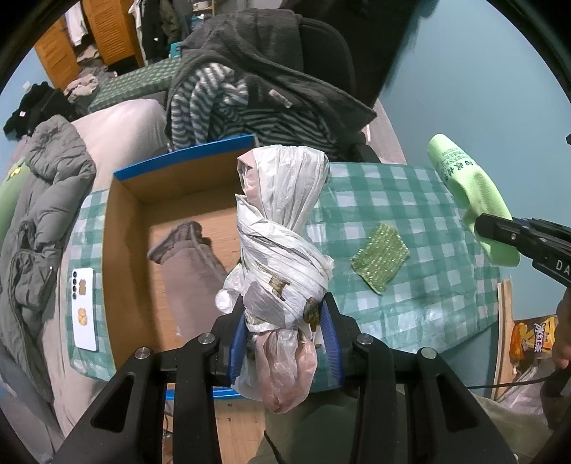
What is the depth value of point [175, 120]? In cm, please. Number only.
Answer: 39.7
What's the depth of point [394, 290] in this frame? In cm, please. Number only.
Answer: 32.9
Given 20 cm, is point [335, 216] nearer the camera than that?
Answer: No.
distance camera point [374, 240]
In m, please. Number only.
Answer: 0.341
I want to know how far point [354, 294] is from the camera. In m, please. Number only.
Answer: 0.323
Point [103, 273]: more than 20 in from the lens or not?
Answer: No.
